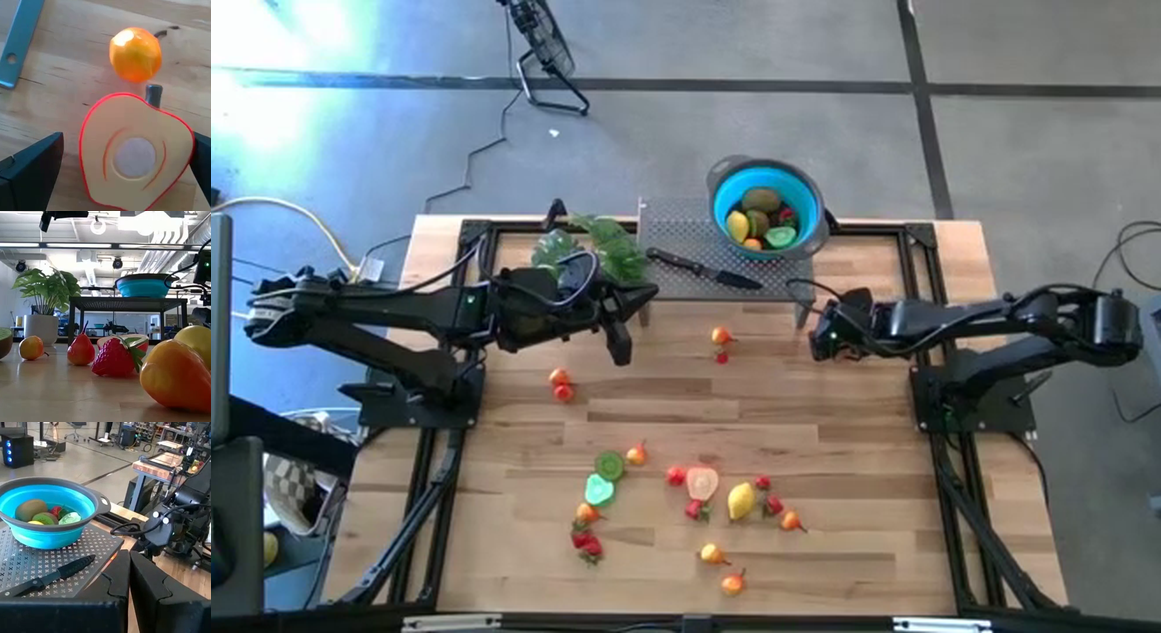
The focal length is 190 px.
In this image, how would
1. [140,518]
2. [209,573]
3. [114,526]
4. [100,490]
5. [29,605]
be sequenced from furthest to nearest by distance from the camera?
[100,490], [140,518], [114,526], [209,573], [29,605]

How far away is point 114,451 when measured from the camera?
524.0 centimetres

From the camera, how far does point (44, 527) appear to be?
0.958 feet

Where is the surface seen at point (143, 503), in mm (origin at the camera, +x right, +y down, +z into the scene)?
(433, -271, 2161)

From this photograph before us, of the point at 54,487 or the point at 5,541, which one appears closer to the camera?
the point at 5,541

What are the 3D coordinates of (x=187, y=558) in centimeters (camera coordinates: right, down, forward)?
(27.0, 10.3, 61.4)

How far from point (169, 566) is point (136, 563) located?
1.806ft

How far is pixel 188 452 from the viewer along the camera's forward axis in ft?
5.027

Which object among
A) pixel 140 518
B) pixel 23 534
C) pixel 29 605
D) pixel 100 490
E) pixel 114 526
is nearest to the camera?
pixel 29 605

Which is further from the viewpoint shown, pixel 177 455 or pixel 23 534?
pixel 177 455

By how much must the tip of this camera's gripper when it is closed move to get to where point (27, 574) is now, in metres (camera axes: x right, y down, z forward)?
(-0.139, 0.055, 0.199)

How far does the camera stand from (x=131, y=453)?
5.153 metres

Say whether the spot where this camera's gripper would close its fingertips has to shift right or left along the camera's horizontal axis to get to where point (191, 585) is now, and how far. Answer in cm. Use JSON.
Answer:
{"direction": "right", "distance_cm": 23.5}

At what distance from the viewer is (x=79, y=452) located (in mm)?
4677

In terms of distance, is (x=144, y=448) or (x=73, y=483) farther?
(x=144, y=448)

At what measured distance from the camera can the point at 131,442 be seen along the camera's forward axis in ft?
16.928

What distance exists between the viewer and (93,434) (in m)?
5.356

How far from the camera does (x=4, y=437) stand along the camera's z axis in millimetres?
2964

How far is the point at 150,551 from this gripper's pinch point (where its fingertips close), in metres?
0.387

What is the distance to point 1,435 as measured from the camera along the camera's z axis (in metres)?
2.979

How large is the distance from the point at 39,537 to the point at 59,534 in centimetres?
3.5

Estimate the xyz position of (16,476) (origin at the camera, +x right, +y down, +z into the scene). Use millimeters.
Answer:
(-1351, -768, 2904)

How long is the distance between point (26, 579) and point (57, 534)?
8.5 cm

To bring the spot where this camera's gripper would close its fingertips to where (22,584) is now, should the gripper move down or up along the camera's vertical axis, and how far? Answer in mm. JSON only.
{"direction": "down", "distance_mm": 64}

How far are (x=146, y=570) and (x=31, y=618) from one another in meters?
0.053

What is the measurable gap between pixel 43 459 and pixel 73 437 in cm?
189.5

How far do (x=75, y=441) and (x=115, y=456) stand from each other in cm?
120.7
